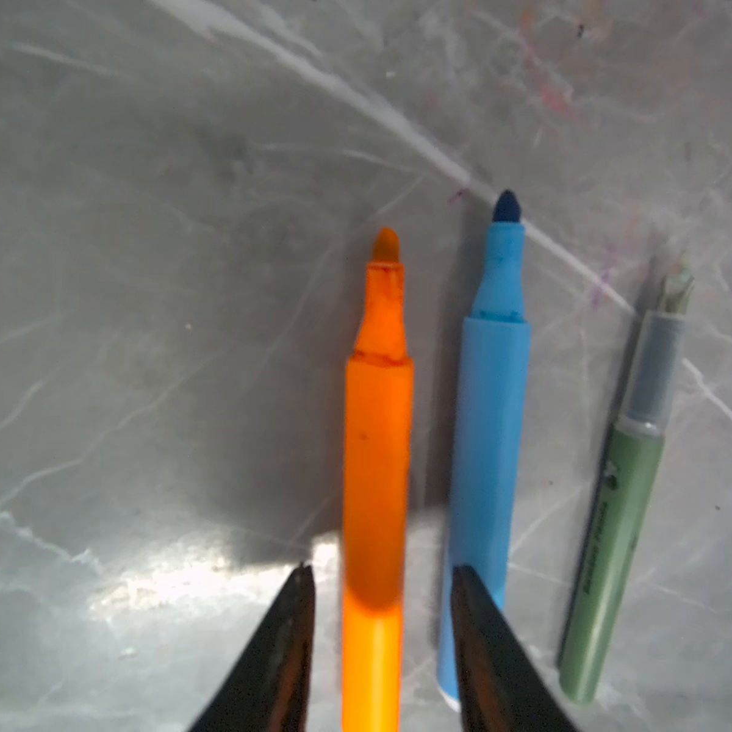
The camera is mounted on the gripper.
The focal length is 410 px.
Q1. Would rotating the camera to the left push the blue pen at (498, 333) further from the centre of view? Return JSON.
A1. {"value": "yes"}

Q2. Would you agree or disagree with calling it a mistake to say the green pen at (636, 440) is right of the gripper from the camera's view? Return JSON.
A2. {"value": "disagree"}

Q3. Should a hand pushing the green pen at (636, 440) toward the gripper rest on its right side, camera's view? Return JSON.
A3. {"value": "yes"}

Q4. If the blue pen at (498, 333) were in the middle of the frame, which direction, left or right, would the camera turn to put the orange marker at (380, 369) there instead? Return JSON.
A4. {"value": "left"}

